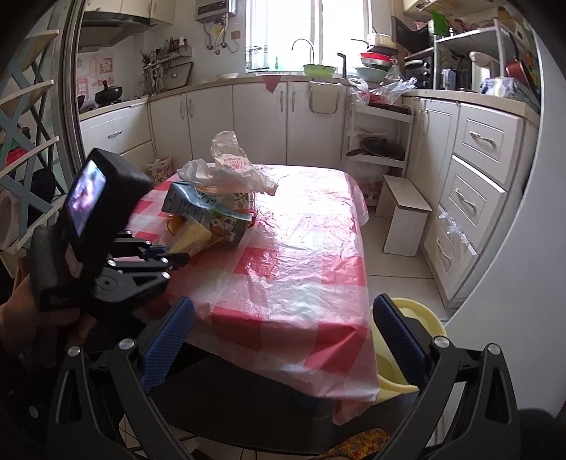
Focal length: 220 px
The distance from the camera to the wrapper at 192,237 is 0.248 m.
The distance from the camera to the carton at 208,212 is 0.270 m.
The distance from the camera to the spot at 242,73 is 1.502 m.
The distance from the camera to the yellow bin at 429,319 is 0.386 m.
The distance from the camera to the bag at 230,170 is 0.298 m.
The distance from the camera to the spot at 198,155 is 1.487 m.
